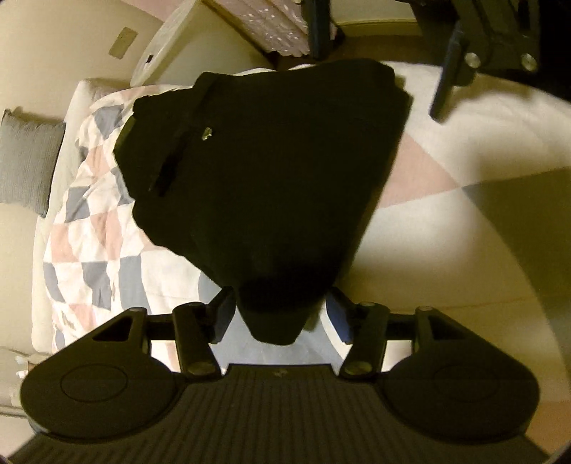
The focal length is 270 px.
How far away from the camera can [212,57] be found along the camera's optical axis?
0.841 meters

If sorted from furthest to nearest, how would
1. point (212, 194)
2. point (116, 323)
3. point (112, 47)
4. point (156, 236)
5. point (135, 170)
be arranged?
point (112, 47) → point (135, 170) → point (156, 236) → point (212, 194) → point (116, 323)

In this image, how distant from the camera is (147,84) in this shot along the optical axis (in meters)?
0.792

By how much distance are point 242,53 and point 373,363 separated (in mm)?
1168

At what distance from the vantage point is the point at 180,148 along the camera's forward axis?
28.9cm

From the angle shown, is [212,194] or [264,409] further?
[212,194]

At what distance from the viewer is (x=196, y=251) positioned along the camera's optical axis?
23.8cm

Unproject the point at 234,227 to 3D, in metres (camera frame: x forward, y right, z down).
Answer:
(0.197, -0.037, -0.002)

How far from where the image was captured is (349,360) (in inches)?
2.56

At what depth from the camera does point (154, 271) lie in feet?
1.035

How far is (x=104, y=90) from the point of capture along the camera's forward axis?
0.845m

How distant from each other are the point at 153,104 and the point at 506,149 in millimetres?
511

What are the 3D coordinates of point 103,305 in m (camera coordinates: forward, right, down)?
(0.500, -0.426, 0.178)

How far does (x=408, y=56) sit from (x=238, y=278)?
37.87 inches

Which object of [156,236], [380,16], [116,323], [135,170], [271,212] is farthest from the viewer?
[380,16]

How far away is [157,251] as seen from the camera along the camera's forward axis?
0.318 meters

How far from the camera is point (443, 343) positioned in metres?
0.063

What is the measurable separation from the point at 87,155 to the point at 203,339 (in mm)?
817

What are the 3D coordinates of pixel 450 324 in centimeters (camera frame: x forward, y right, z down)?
(7.5, 5.8, 3.3)

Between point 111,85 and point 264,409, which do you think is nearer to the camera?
point 264,409

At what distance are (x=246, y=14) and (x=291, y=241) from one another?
0.975 metres

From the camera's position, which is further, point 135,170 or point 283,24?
point 283,24

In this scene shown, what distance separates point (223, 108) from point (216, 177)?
83 mm
